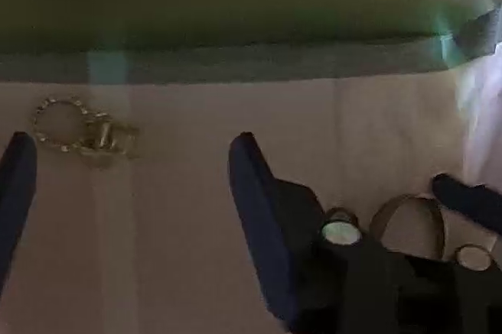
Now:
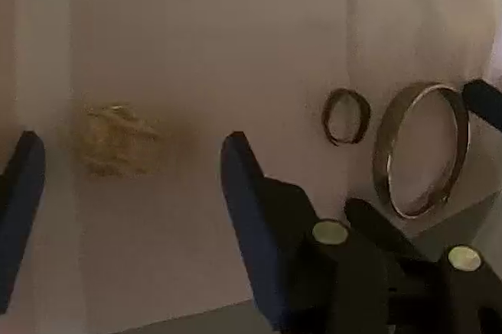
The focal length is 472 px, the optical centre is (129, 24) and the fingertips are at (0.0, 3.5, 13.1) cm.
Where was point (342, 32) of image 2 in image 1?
[334, 165]
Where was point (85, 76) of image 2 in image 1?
[145, 214]
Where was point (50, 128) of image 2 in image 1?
[120, 253]
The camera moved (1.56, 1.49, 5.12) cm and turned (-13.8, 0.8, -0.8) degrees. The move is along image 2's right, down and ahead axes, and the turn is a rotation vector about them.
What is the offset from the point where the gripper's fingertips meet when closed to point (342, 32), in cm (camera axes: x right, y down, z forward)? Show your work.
In image 1: (334, 165)
Lens distortion: too large to triangulate
Depth by eye ≈ 15.7 cm
Right of the camera ≈ 7.6 cm
Down from the camera ≈ 0.3 cm
Offset = (right, down, depth) - fingertips = (7.6, 0.3, 15.7) - (0.0, 3.5, 13.1) = (7.6, -3.2, 2.6) cm
Between the fingers? no
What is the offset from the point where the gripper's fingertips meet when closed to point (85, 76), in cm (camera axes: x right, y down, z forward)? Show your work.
In image 1: (145, 214)
Lens distortion: significant, but it mostly cancels in the depth
With the camera's turn undone = (145, 214) rotated by (13.8, -0.8, 0.8) degrees = (136, 92)
Disparity in x = 136 - 85 = 51 px
Pixels from centre = 136 - 129 = 7 px
Depth = (focal length · move right - pixels from centre · move ahead) / disparity = (472 · 1.56 - 7 · 5.12) / 51 = (736.32 - 35.84) / 51 = 700.48 / 51 = 13.7 cm
Right of the camera = (x - centre x) · depth / focal length = (85 - 129) · 13.7 / 472 = -1.3 cm
Down from the camera = (y - centre y) · depth / focal length = (76 - 24) · 13.7 / 472 = 1.5 cm
Offset = (right, down, depth) - fingertips = (-1.3, 1.5, 13.7) - (0.0, 3.5, 13.1) = (-1.3, -2.0, 0.6) cm
Between the fingers? maybe
